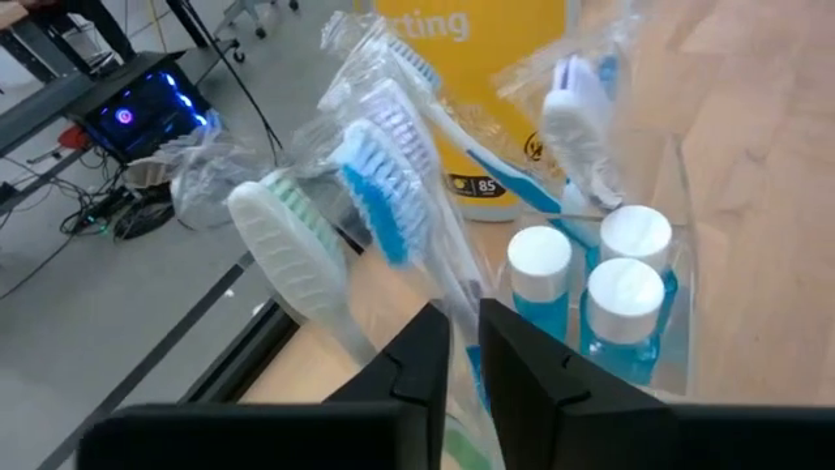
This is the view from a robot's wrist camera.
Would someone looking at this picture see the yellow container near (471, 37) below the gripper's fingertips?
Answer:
No.
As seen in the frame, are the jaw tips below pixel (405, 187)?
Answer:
Yes.
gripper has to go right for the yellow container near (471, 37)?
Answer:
Yes.
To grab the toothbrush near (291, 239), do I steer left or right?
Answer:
Left.
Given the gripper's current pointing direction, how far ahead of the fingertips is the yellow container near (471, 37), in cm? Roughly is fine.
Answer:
11 cm.
